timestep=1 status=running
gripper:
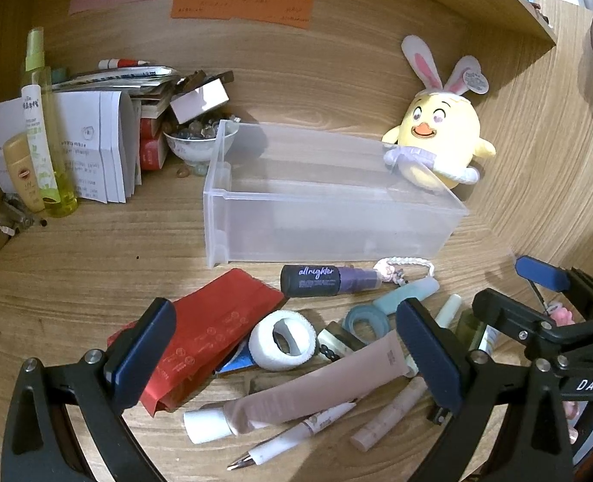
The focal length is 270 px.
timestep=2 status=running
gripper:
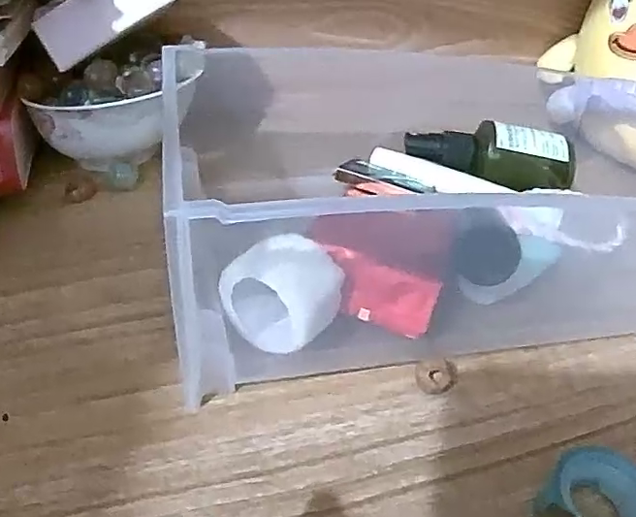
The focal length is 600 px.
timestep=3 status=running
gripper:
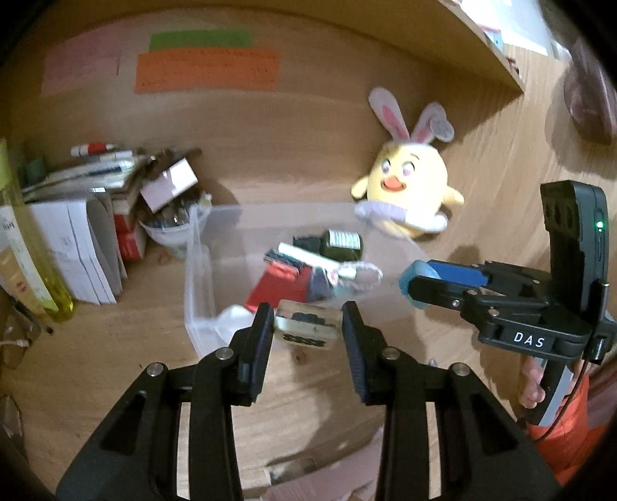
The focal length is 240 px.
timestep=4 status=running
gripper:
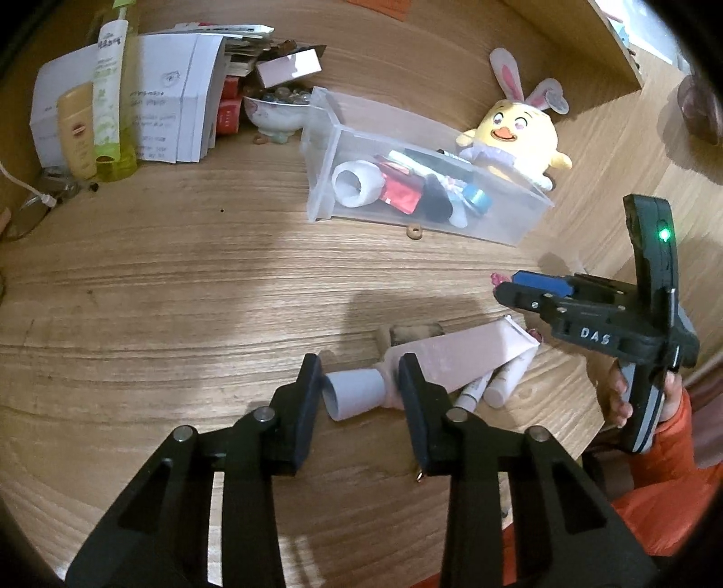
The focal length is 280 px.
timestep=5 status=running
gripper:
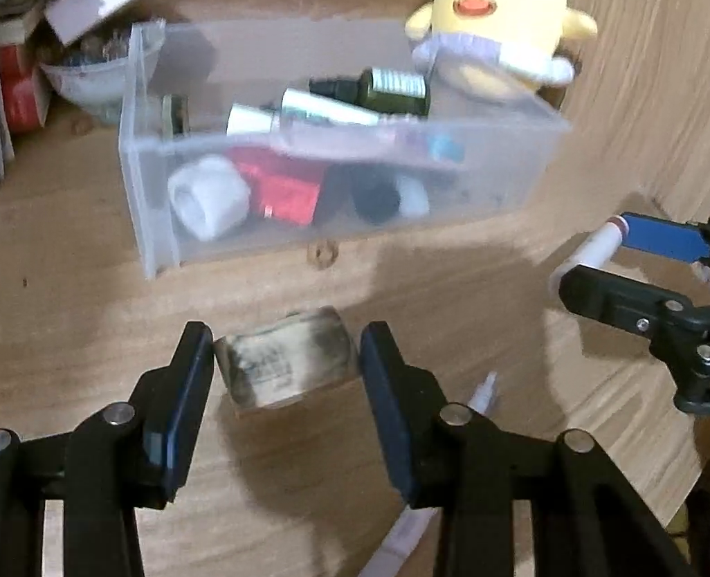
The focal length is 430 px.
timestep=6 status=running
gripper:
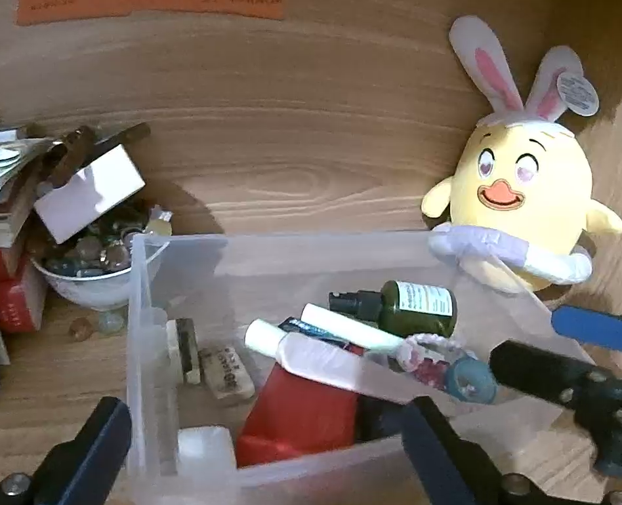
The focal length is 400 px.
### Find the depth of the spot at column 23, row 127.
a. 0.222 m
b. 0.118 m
a.

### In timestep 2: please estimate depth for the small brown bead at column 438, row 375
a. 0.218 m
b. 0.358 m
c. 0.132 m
a.

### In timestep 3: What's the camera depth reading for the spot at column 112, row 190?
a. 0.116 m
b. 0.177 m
b.

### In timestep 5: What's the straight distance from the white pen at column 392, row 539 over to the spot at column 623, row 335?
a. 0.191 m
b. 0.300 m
a.

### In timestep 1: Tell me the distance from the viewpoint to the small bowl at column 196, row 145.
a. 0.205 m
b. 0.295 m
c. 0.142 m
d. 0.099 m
b.

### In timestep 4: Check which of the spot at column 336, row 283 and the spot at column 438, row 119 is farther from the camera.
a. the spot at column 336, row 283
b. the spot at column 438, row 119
b.

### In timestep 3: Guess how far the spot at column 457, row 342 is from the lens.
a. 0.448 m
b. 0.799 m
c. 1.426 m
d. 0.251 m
d.

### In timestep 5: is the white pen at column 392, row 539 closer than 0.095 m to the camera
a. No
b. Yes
a.

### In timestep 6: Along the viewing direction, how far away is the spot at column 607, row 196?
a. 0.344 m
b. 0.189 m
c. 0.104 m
a.

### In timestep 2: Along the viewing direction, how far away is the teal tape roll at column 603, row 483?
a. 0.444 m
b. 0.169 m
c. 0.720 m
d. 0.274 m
b.

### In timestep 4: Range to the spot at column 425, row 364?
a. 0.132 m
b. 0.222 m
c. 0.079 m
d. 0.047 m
a.

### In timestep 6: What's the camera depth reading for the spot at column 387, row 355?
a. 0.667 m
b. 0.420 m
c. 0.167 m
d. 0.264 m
d.

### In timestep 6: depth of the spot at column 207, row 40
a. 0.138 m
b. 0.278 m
b.

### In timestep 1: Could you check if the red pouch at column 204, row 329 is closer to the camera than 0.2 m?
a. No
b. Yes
b.

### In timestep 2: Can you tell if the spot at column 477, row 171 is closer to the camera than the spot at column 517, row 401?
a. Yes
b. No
b.

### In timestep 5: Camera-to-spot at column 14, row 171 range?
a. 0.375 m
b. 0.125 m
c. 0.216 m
c.

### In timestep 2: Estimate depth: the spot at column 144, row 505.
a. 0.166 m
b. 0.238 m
a.

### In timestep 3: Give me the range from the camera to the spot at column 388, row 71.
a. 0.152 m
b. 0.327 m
b.

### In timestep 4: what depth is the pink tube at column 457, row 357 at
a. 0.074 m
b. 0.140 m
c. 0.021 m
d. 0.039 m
b.

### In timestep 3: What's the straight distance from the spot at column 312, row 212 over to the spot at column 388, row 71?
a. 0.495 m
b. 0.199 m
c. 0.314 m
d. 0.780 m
c.

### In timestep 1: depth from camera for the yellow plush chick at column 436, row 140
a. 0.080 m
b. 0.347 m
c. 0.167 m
b.

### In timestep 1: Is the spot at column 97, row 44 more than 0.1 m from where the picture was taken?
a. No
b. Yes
b.

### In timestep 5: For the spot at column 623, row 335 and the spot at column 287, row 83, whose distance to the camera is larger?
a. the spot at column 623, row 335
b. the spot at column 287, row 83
b.

